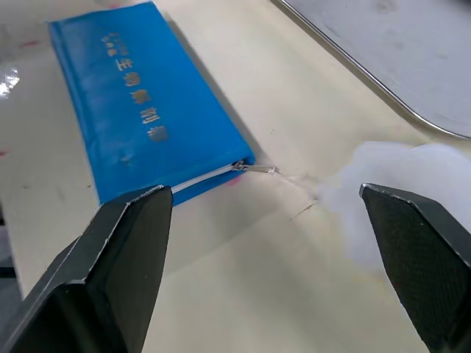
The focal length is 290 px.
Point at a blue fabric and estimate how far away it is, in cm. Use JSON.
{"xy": [187, 139], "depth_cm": 16.8}
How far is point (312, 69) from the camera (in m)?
0.220
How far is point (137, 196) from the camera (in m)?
0.077
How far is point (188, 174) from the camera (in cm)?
15.7
